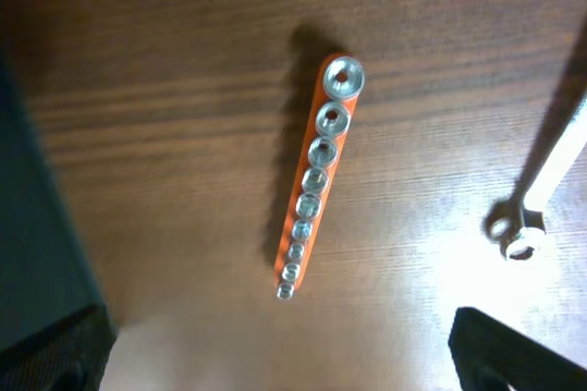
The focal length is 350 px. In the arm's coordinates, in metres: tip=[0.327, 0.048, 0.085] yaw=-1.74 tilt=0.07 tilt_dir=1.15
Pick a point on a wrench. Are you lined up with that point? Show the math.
Wrench: at (524, 243)
Going straight down, the gripper lands at: (292, 196)
Offset right in the image ≈ 0.118 m
Offset up in the image ≈ -0.024 m
Image right, in the arm's axes = (cos(yaw), sin(yaw)) = (cos(-1.74), sin(-1.74)) = (-0.168, -0.986)
Image up, in the arm's axes = (-sin(yaw), cos(yaw)) = (0.986, -0.168)
Move = offset right × image right + offset up × image up = 0.118 × (-0.168, -0.986) + (-0.024) × (0.986, -0.168) = (-0.043, -0.112) m
New position = tip + move = (0.327, 0.048) + (-0.043, -0.112) = (0.284, -0.064) m
Distance to move = √((-0.043)² + (-0.112)²) = 0.120 m
Lined up (within 0.02 m)? 0.120 ≥ 0.02, so no
